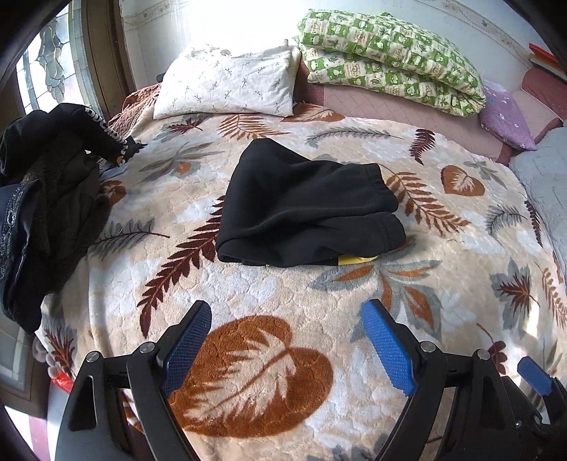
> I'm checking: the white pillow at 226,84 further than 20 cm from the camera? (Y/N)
Y.
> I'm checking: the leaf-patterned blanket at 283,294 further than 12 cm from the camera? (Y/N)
Y.
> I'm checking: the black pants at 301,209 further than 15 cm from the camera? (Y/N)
Y.
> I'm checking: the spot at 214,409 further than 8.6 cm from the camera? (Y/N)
Y.
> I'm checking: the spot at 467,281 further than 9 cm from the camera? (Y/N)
Y.
